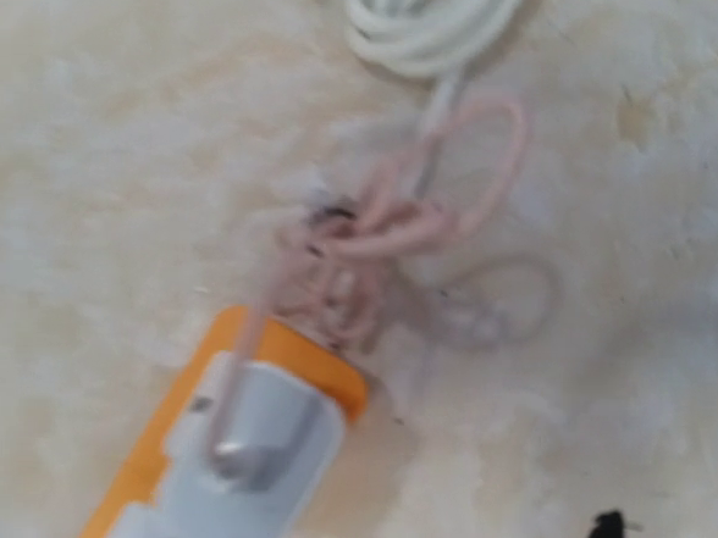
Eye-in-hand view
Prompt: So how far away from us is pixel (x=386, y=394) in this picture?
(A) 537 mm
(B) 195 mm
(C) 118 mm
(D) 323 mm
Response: B

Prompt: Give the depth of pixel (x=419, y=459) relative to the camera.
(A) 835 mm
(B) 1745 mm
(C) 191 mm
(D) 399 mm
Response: C

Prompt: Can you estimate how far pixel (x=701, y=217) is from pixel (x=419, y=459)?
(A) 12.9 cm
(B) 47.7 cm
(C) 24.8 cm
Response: A

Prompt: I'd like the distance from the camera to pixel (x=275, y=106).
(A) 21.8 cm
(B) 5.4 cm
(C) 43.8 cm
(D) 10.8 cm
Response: A

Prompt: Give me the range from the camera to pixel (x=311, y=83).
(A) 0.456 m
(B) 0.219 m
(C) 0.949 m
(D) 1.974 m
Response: B

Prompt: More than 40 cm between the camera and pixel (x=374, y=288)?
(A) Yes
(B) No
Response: B

